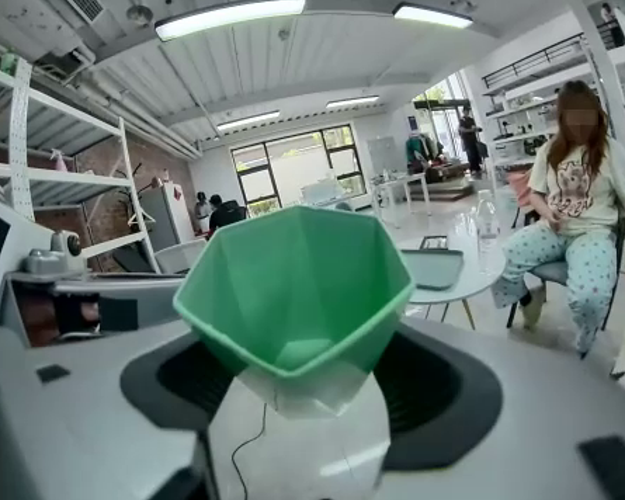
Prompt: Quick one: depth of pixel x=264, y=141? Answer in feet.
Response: 14.2

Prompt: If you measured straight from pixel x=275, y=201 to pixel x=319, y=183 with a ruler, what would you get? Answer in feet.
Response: 8.0

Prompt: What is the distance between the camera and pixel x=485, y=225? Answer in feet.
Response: 1.5

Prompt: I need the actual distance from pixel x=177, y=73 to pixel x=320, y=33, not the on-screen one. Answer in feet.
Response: 6.1

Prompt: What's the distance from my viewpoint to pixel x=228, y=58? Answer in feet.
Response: 5.9

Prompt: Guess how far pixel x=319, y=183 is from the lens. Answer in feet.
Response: 8.3

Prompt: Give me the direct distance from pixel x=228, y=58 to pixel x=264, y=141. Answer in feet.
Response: 8.4

